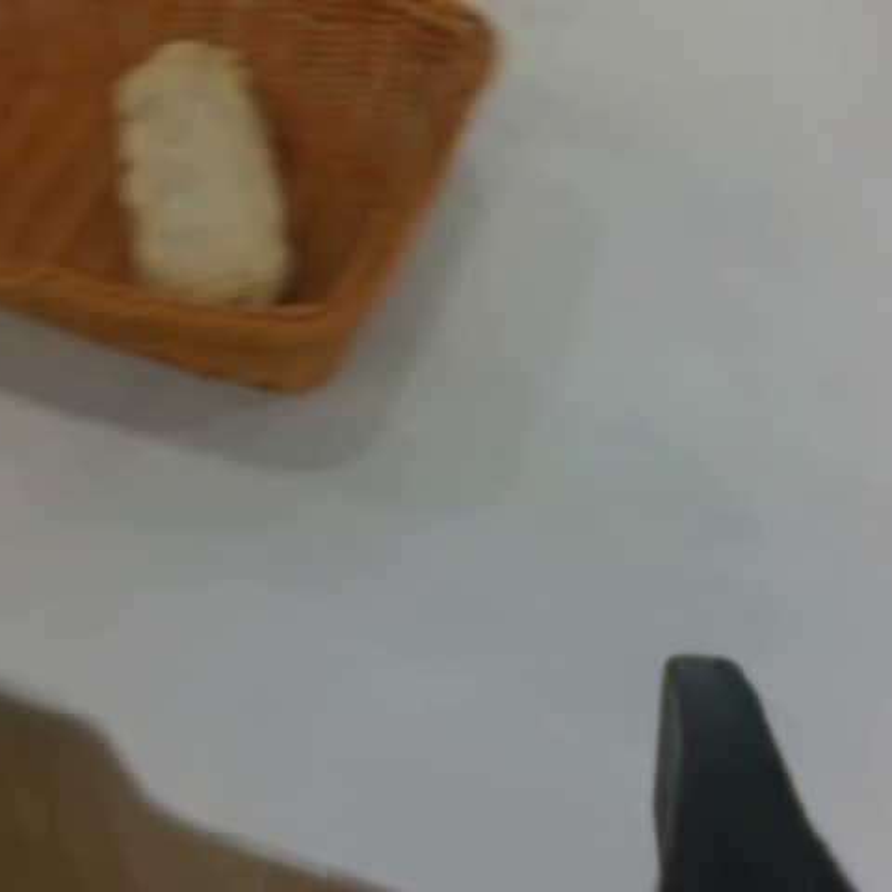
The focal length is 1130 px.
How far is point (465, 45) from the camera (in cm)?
48.7
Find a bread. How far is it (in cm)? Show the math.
Location: (199, 184)
Edges: (122, 193), (273, 163)
Span in the image = √((273 − 122)² + (193 − 163)²) = 154 px
Actual span ≈ 6.5 cm
Distance from the camera = focal length × actual span / span in the image = 1130 × 6.5 / 154 = 47.7 cm
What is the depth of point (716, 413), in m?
0.499
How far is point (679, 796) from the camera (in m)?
0.098
